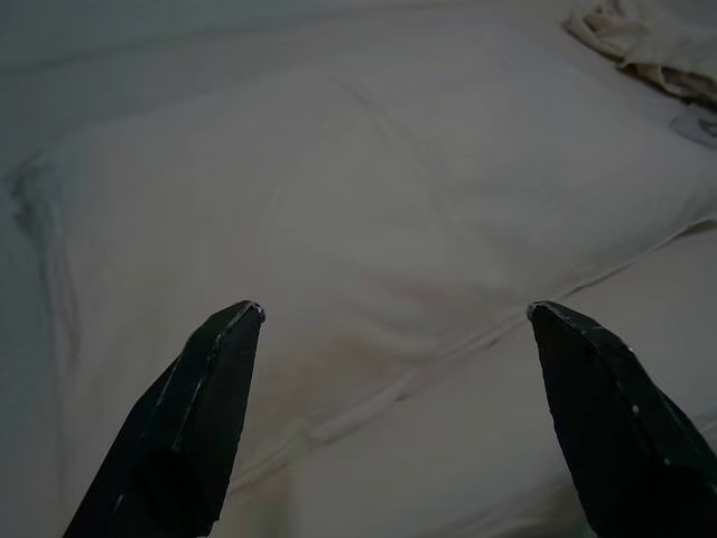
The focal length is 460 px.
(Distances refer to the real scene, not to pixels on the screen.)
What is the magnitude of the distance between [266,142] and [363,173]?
0.282 feet

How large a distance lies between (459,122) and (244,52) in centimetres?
55.5

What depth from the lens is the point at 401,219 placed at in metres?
0.334

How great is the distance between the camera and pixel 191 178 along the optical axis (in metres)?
0.349

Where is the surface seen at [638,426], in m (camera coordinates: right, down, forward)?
(0.041, 0.024, 0.068)

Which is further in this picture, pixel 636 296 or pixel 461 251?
pixel 636 296

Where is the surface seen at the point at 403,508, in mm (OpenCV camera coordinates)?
(28, 163, 310)

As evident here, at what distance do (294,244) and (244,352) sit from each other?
8.59 inches

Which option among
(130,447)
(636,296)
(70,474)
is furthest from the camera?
(636,296)

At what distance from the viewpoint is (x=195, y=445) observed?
0.230 feet

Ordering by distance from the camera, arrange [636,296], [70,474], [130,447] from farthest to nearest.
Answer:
[636,296] → [70,474] → [130,447]

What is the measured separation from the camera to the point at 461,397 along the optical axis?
0.352m

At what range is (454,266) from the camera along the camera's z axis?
0.327 meters

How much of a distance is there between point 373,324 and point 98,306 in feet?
0.591

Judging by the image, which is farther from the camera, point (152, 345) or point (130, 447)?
point (152, 345)

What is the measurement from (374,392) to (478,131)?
9.26 inches

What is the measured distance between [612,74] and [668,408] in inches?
33.54

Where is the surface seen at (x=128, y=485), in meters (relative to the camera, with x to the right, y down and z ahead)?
(-0.031, 0.029, 0.060)

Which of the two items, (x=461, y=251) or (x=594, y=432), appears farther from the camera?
(x=461, y=251)

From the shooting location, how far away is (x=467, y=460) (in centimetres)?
32.8

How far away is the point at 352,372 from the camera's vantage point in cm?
30.5

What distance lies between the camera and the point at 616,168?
38.7 cm

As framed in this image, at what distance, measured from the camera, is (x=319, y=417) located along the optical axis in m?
0.308
